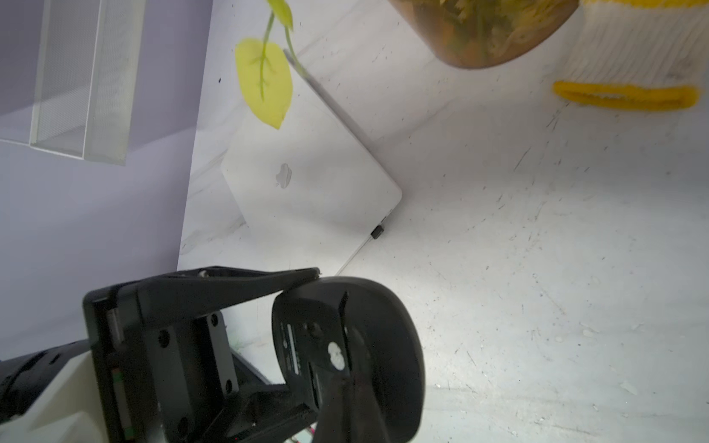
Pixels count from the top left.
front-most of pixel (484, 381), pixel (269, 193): pixel (484, 381)
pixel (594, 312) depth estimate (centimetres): 21.0
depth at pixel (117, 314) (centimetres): 12.5
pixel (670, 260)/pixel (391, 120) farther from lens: pixel (391, 120)
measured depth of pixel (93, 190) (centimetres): 51.6
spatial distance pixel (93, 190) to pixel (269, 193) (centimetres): 37.1
